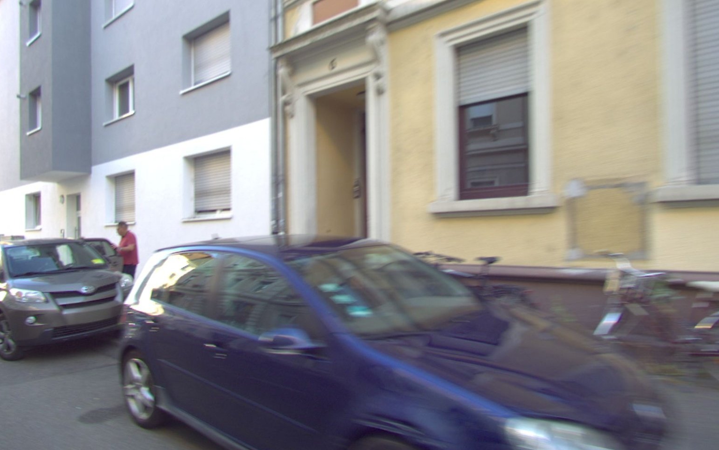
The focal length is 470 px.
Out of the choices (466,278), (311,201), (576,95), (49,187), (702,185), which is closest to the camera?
(466,278)

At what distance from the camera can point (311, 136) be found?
25.6ft

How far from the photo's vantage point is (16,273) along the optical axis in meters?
6.01

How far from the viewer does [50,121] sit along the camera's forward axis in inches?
487

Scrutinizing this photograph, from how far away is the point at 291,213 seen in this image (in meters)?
7.98

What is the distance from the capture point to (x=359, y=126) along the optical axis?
350 inches

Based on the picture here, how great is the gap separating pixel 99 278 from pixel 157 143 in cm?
533

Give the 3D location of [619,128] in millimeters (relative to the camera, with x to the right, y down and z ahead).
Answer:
(2668, -966, 5008)

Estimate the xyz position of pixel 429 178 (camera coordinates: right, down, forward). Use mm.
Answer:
(935, -612, 6371)

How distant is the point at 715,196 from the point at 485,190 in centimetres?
229

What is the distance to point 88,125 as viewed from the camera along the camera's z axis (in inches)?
513

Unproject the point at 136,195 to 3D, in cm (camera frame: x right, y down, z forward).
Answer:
(-559, -72, 1135)

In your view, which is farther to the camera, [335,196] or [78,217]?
[78,217]

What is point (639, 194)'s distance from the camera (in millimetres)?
4865

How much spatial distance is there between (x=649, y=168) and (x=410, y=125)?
2.88 m

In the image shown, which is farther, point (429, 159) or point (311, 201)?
point (311, 201)

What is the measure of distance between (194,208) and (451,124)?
6336 millimetres

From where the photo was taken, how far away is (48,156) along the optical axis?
12.5 meters

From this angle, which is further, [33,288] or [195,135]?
[195,135]

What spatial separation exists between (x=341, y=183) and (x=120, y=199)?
7.39 m

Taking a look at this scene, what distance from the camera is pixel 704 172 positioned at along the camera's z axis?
466cm

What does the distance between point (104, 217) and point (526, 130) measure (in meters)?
11.1

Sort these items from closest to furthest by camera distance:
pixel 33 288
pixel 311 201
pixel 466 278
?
1. pixel 466 278
2. pixel 33 288
3. pixel 311 201
